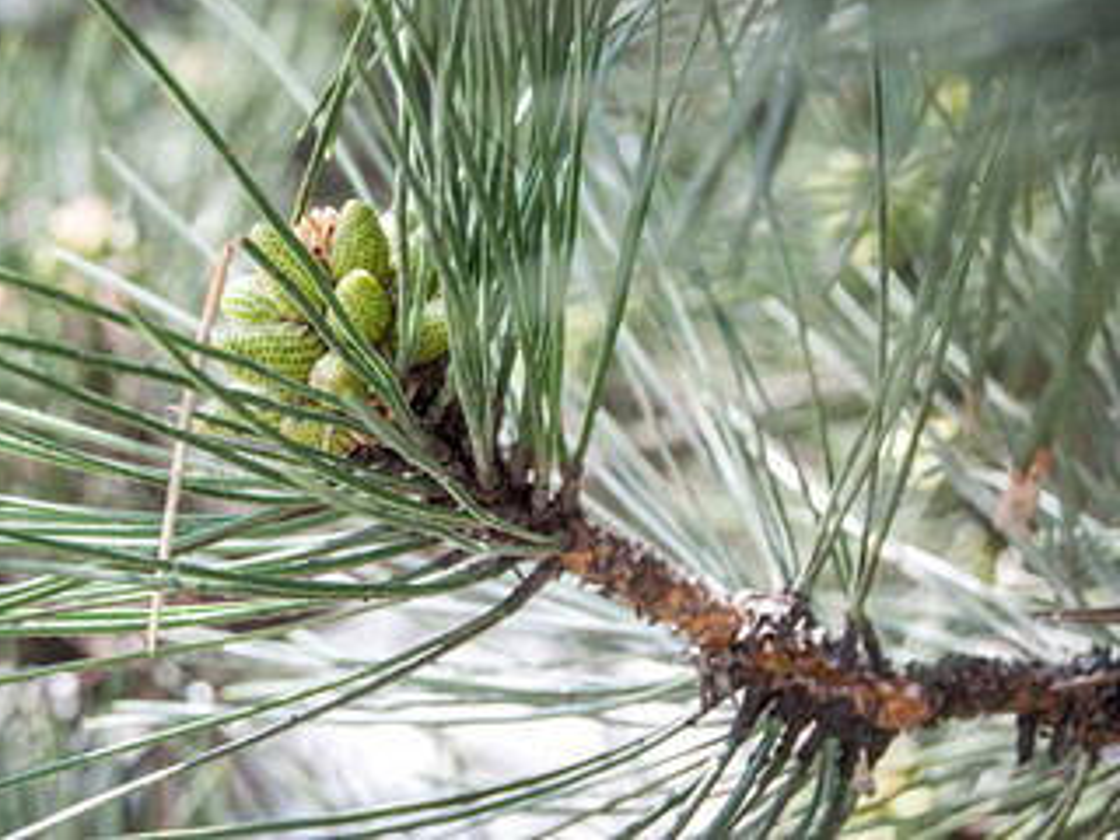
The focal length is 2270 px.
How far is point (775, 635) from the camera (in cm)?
30.0
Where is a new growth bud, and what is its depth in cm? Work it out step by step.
Pixel: (355, 299)
Endpoints: (229, 432), (411, 225)
Size in pixels = sqrt((411 - 229)^2 + (432 - 225)^2) = 276 px
Real size ≈ 3.5 cm
Depth = focal length * real size / size in pixels = 2270 * 3.5 / 276 = 28.8 cm
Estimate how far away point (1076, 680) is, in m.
0.301
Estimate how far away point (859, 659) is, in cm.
30.2
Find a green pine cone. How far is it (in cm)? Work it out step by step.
Pixel: (274, 351)
Endpoints: (218, 344), (323, 351)
Size in pixels = sqrt((323 - 218)^2 + (351 - 344)^2) = 105 px
Real size ≈ 1.3 cm
Depth = focal length * real size / size in pixels = 2270 * 1.3 / 105 = 28.1 cm
